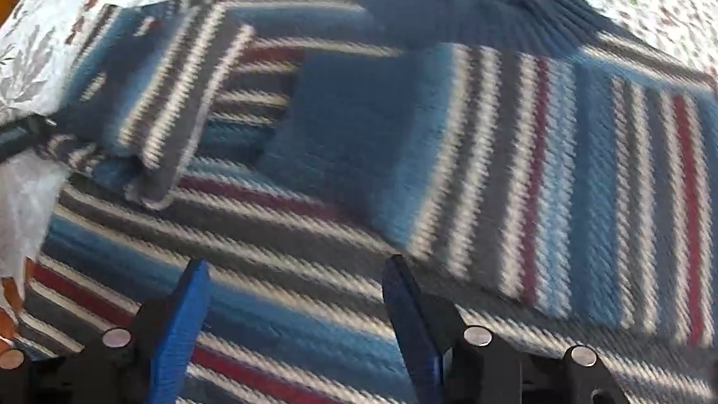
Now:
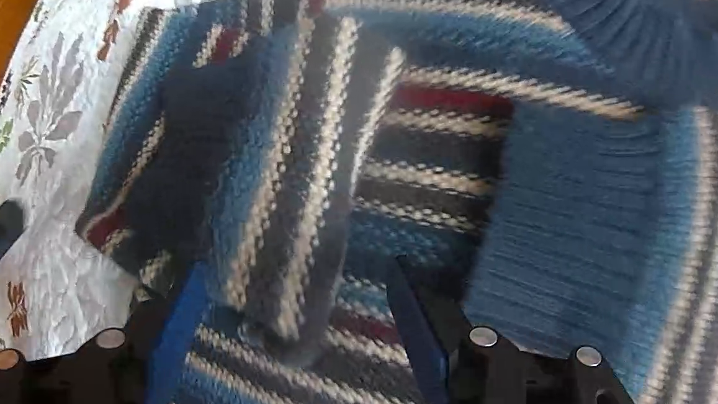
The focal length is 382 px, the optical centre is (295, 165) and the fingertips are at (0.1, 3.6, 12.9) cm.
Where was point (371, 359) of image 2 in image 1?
[206, 207]
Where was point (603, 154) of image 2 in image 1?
[371, 76]
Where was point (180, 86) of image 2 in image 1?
[117, 52]
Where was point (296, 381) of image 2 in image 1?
[154, 227]
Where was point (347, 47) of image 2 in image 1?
[215, 21]
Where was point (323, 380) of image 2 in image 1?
[172, 225]
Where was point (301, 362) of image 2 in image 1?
[159, 212]
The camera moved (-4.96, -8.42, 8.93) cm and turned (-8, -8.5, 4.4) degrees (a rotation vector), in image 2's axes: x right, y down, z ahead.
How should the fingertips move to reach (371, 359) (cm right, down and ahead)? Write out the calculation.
Same point in image 1: (206, 207)
Lens distortion: too large to triangulate
Depth ~ 14.3 cm
Right of the camera ~ 3.2 cm
Down from the camera ~ 8.1 cm
Offset = (right, down, depth) - fingertips = (3.2, 8.1, 14.3) - (0.1, 3.6, 12.9) = (3.1, 4.5, 1.4) cm
Between the fingers? no
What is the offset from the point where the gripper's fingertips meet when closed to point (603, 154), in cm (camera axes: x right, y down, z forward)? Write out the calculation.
Same point in image 1: (371, 76)
Lens distortion: too large to triangulate
Depth ~ 11.3 cm
Right of the camera ~ 12.0 cm
Down from the camera ~ -0.4 cm
Offset = (right, down, depth) - fingertips = (12.0, -0.4, 11.3) - (0.1, 3.6, 12.9) = (11.9, -4.0, -1.6) cm
Between the fingers? no
